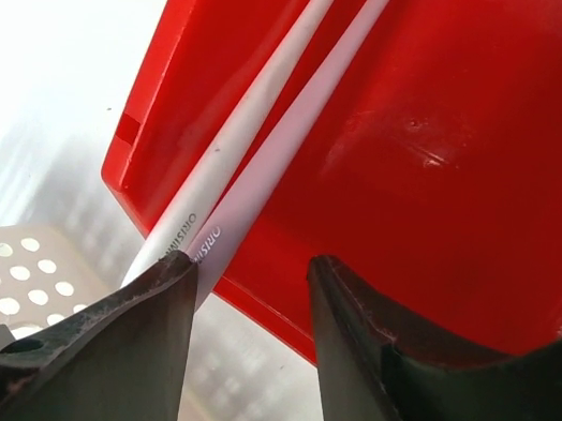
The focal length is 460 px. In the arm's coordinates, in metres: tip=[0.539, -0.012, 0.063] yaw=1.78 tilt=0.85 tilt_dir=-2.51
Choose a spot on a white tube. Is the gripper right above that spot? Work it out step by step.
White tube: at (182, 217)
Where the gripper would land: (295, 241)
Error right in the picture: about -0.016 m
Error up in the picture: about 0.016 m
Picture right, in the arm's axes = (cos(yaw), sin(yaw)) = (cos(1.78), sin(1.78)) = (-0.208, 0.978)
Picture up, in the arm's axes = (-sin(yaw), cos(yaw)) = (-0.978, -0.208)
Move = error right * picture right + error up * picture up = -0.016 * (-0.208, 0.978) + 0.016 * (-0.978, -0.208) = (-0.012, -0.019) m
Target = tip + move = (0.539, -0.012) + (-0.012, -0.019) = (0.527, -0.031) m
Length of the move = sqrt((-0.012)^2 + (-0.019)^2) = 0.022 m
Lined up (within 0.02 m)? 0.022 >= 0.02, so no
